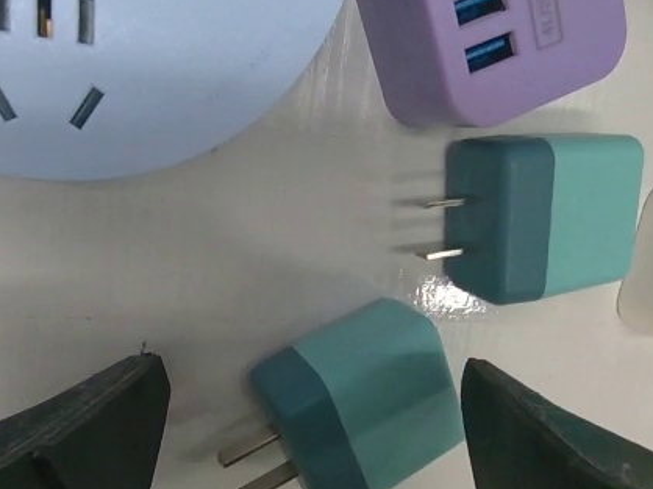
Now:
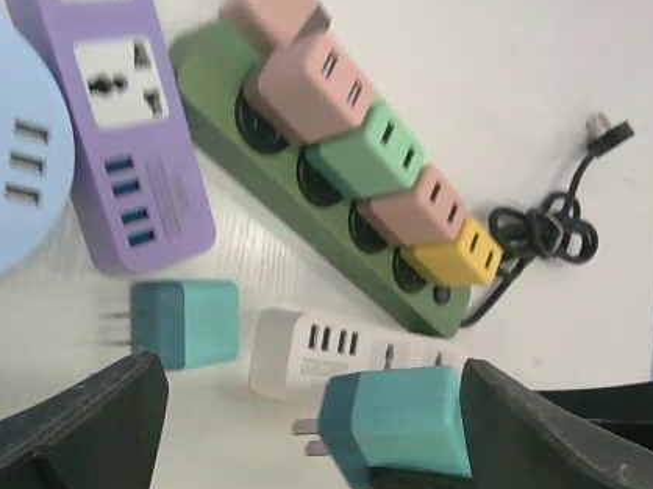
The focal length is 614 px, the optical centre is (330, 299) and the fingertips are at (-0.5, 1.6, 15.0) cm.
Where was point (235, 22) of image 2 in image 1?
out of view
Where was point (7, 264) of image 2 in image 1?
[240, 110]
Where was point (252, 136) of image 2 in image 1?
out of view
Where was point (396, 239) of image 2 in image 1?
out of view
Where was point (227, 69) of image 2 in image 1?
out of view
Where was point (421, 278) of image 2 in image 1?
out of view
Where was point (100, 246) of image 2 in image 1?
[407, 70]
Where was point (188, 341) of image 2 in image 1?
[553, 247]
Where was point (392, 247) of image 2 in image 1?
out of view
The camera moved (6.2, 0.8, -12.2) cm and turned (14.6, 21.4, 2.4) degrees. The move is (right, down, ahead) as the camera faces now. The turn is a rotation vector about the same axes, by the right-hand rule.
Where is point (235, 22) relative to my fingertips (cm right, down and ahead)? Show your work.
Match in image 1: out of view, so can't triangulate
Estimated depth ≈ 30.6 cm
Right of the camera = (x - centre x) * depth / focal length = (235 - 330) * 30.6 / 614 = -4.7 cm
Down from the camera = (y - centre y) * depth / focal length = (22 - 299) * 30.6 / 614 = -13.8 cm
From the fingertips = (right, down, depth) - fingertips = (-4.7, -13.8, 30.6) - (-0.5, 1.6, 15.0) = (-4.2, -15.4, 15.6) cm
Between the fingers? no
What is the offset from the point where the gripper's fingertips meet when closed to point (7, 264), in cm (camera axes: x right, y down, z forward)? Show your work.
Match in image 1: (240, 110)
Lens distortion: too large to triangulate
Estimated depth ≈ 22.6 cm
Right of the camera = (x - centre x) * depth / focal length = (7 - 330) * 22.6 / 614 = -11.9 cm
Down from the camera = (y - centre y) * depth / focal length = (264 - 299) * 22.6 / 614 = -1.3 cm
From the fingertips = (right, down, depth) - fingertips = (-11.9, -1.3, 22.6) - (-0.5, 1.6, 15.0) = (-11.4, -2.9, 7.6) cm
Between the fingers? no
